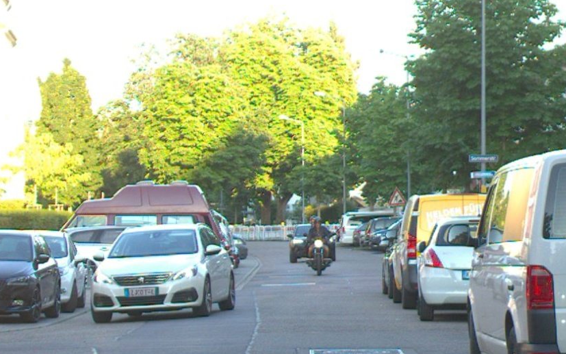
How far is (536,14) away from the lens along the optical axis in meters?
67.2

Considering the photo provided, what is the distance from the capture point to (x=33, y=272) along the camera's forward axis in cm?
3708

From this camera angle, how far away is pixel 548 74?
66945 mm

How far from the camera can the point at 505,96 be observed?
223 feet

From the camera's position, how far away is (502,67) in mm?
68230

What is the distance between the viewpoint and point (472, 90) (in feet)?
230

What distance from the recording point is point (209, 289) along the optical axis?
3590 cm

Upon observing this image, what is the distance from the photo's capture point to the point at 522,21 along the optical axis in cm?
6687

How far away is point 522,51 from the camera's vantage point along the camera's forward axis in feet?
221

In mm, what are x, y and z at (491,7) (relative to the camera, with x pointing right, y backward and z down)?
(6080, -68440, -4902)

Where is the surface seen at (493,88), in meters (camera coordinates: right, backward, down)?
(6.16, -68.53, -2.56)
